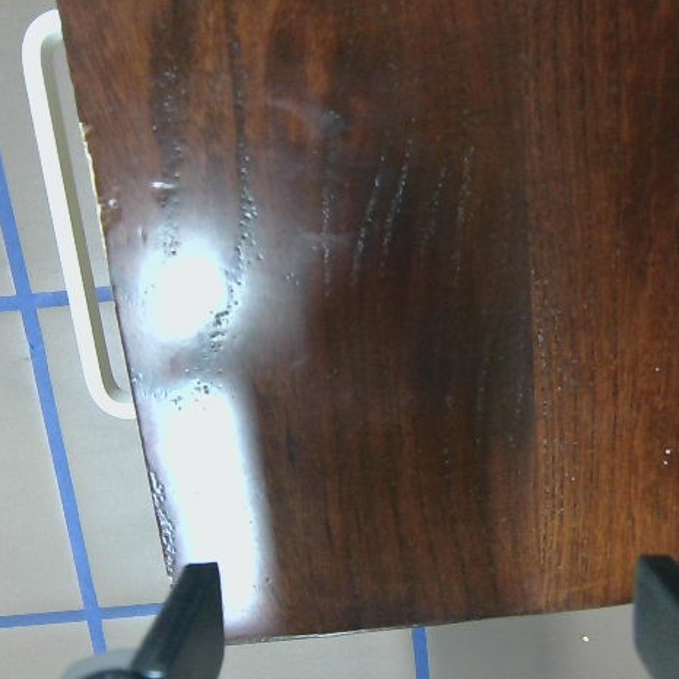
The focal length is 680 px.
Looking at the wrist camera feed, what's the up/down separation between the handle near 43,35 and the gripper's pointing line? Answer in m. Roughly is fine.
up by 0.16 m
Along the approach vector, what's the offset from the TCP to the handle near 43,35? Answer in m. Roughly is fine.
0.12 m
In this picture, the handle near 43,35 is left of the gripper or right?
left
